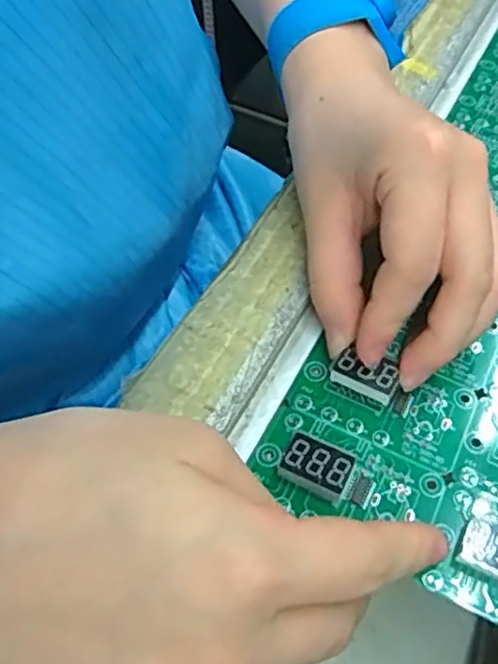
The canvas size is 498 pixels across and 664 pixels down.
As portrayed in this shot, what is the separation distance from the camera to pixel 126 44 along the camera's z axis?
9.94 inches

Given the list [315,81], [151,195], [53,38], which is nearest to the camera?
[53,38]

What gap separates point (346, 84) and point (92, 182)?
10.2cm

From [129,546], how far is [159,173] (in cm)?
17.2

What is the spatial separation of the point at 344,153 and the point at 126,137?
8.8 centimetres

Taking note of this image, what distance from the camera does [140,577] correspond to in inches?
6.50

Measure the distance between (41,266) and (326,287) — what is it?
0.10 meters

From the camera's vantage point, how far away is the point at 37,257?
0.818 ft

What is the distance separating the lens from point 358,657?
0.984 ft

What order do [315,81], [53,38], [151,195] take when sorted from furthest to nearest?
[151,195], [315,81], [53,38]

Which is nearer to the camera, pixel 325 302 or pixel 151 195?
pixel 325 302

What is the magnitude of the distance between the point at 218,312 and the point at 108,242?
0.06m

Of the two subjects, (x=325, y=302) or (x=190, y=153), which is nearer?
(x=325, y=302)

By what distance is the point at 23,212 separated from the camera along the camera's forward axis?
0.24 m

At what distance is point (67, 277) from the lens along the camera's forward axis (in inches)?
10.39

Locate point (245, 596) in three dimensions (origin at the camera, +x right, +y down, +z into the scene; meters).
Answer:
(0.000, 0.060, 0.166)

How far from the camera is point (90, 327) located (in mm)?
303

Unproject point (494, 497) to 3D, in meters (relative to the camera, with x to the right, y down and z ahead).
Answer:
(0.084, 0.055, 0.229)

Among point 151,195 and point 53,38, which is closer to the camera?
point 53,38

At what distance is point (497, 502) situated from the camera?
22.8 centimetres

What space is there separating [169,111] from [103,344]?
11.5 centimetres

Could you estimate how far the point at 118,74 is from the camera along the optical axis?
255mm

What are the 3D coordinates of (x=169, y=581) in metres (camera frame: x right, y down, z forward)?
(-0.017, 0.056, 0.165)
